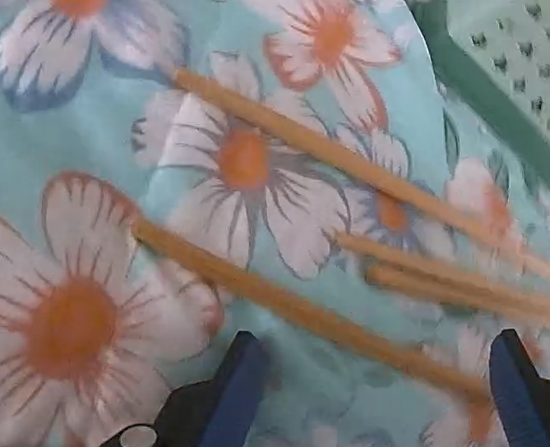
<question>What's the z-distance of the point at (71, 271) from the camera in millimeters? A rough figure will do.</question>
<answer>About 97 mm.</answer>
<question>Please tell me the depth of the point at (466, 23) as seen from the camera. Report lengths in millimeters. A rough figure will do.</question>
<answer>Estimated at 222 mm.</answer>
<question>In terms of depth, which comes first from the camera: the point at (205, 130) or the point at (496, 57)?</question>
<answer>That would be the point at (205, 130).</answer>
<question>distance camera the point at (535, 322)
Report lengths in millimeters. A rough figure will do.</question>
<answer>I'd say 212 mm.</answer>
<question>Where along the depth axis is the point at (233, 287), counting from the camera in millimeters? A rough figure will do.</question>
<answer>Close to 121 mm.</answer>
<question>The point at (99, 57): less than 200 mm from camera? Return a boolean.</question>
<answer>True</answer>
